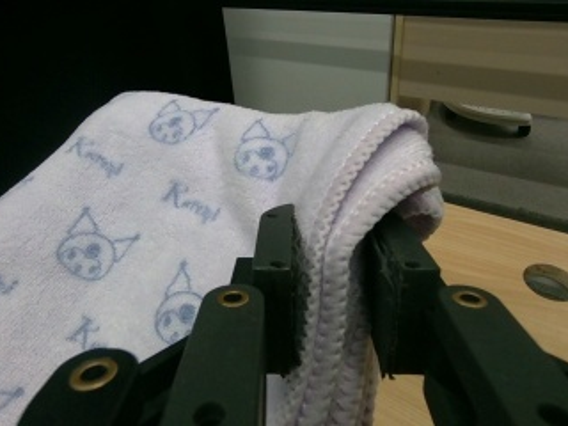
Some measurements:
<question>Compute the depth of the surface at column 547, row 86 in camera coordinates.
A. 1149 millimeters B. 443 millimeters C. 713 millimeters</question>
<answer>A</answer>
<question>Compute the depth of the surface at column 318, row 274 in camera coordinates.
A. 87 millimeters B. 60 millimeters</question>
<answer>A</answer>
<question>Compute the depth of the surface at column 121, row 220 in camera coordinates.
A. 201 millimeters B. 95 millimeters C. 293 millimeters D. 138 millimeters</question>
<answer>D</answer>
